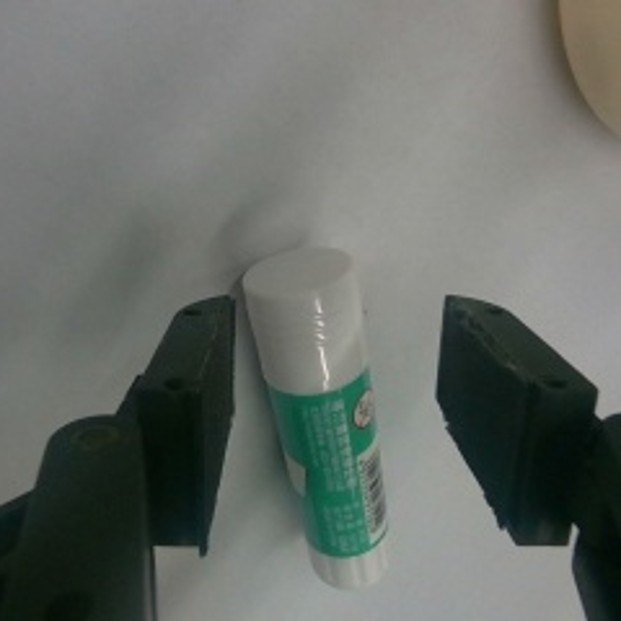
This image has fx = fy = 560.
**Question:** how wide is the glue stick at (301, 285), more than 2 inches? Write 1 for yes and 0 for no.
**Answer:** 0

